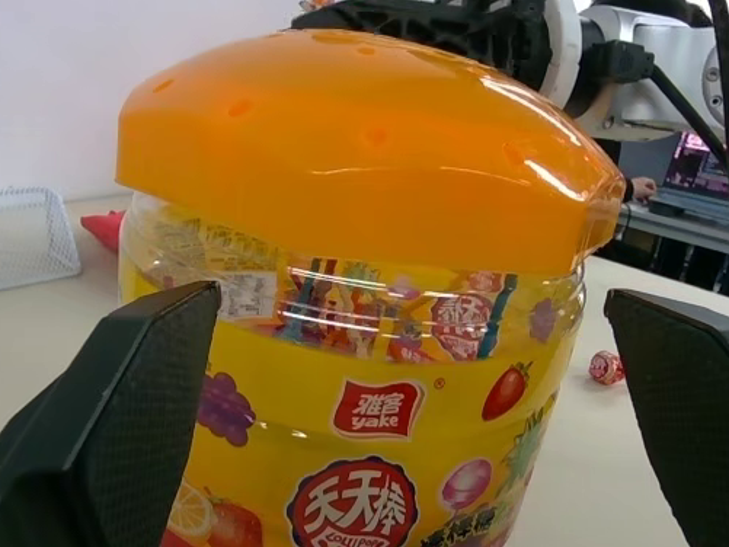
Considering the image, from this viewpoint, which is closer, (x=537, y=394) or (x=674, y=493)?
(x=674, y=493)

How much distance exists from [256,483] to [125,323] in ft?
0.205

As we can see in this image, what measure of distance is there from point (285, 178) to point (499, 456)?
8.1 cm

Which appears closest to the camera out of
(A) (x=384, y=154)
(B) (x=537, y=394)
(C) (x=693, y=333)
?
(C) (x=693, y=333)

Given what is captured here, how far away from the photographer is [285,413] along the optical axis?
116mm

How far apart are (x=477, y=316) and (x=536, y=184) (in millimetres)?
29

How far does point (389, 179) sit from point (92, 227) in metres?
0.468

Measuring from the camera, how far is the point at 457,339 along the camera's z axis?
0.116 metres

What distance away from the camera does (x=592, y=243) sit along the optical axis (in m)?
0.124

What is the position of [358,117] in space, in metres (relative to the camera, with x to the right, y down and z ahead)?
(-0.001, -0.029, 0.105)

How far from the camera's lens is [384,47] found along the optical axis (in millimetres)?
129

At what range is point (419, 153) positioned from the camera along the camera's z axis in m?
0.104

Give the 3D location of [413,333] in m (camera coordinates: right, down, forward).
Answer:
(0.010, 0.012, 0.114)

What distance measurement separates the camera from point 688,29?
24.0 cm

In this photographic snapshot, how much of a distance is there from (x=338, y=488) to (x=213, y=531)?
3.3 cm

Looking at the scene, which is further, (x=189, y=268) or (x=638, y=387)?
(x=189, y=268)

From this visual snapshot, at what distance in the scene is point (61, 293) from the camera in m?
0.435

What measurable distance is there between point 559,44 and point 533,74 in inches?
0.61

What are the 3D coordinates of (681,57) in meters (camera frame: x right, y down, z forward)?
(0.136, -0.093, 0.241)

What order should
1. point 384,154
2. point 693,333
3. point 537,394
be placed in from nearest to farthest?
1. point 693,333
2. point 384,154
3. point 537,394

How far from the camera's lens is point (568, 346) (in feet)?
0.457

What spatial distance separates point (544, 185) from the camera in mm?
110

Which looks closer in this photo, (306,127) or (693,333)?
(693,333)
